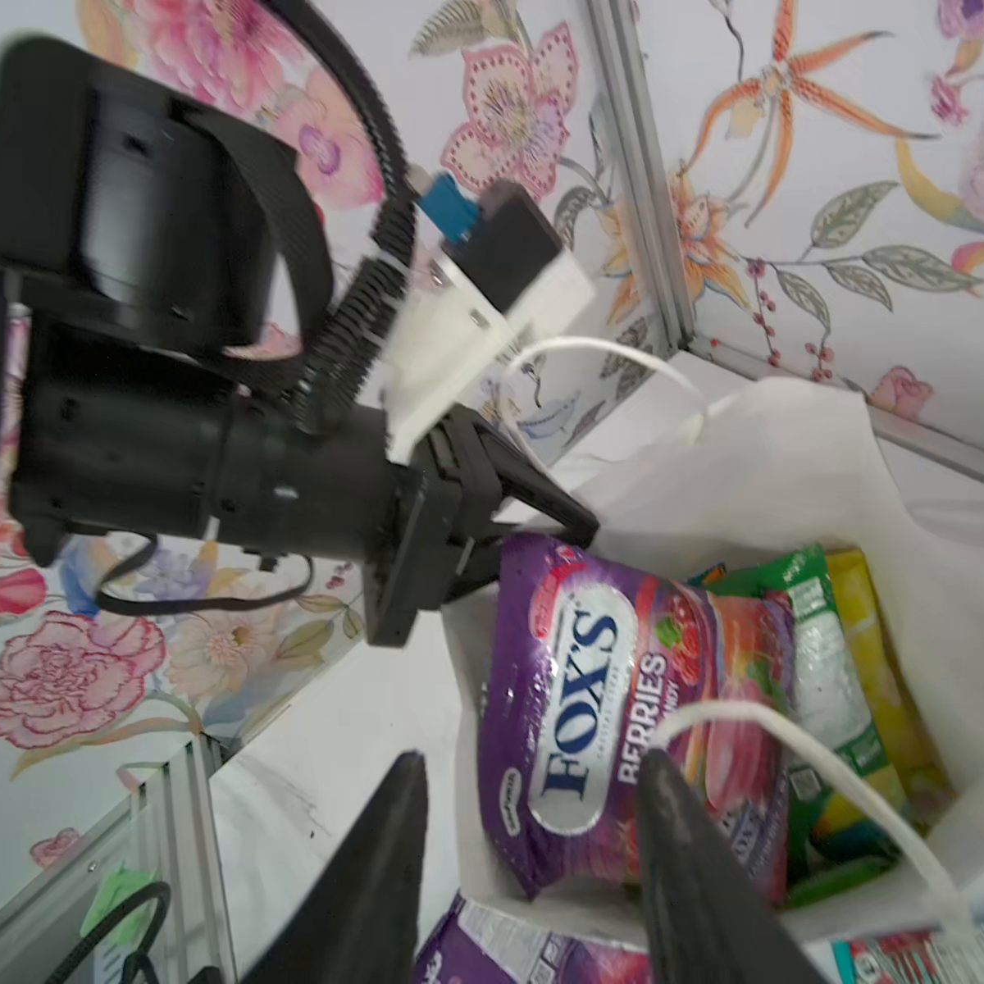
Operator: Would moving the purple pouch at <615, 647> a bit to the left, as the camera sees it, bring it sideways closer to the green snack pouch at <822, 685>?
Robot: no
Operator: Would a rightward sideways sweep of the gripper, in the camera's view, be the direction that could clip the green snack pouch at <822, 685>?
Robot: yes
